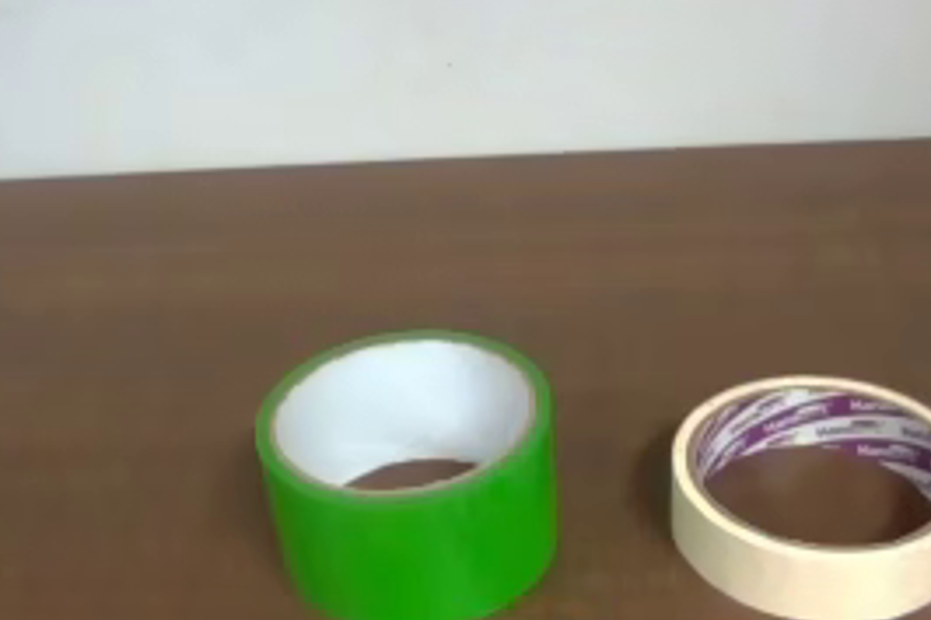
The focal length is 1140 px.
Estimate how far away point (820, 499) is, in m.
0.37
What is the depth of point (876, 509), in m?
0.36
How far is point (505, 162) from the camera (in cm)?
61.6
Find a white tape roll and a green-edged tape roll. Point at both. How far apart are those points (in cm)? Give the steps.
White tape roll: at (813, 583), depth ≈ 31.9 cm
Green-edged tape roll: at (418, 558), depth ≈ 32.2 cm
Difference across the image ≈ 11.1 cm
Depth difference = 32.2 - 31.9 = 0.3 cm
Straight-line distance = √(difference across the image² + depth difference²) = √(11.1² + 0.3²) = 11.1 cm
